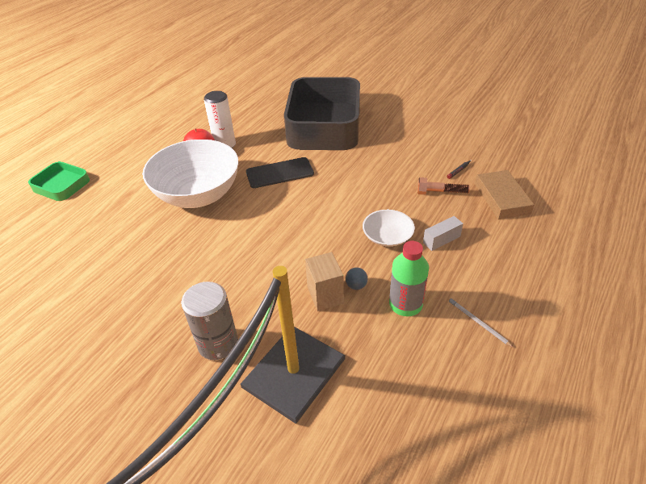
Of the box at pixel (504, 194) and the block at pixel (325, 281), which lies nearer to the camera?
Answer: The block
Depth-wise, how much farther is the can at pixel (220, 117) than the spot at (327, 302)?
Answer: 29.7 cm
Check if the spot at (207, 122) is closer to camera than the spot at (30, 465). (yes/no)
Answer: No
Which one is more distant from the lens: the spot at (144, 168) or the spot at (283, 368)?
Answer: The spot at (144, 168)
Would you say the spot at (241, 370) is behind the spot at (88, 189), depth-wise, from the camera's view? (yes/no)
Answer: No
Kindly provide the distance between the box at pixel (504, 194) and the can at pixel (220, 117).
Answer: 64.5 cm
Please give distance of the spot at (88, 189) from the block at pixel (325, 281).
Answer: 63.9 cm
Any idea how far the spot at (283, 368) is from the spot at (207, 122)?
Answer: 78.2 cm
